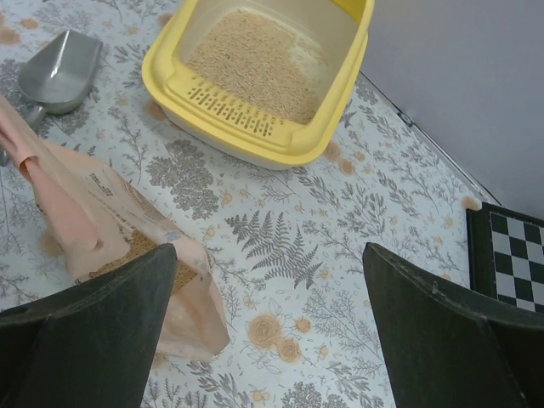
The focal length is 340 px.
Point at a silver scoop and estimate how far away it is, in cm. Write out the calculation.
Pixel: (55, 78)
Edges: (32, 100), (101, 42)
Size in pixels = sqrt((101 - 32)^2 + (100 - 42)^2) = 90 px
Real size ≈ 13.0 cm
Distance from the camera = focal length * real size / size in pixels = 340 * 13.0 / 90 = 49.1 cm
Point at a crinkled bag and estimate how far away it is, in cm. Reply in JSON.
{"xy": [69, 184], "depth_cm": 17.7}
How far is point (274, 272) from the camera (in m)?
0.478
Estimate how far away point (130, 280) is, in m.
0.101
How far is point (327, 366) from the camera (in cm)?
45.3
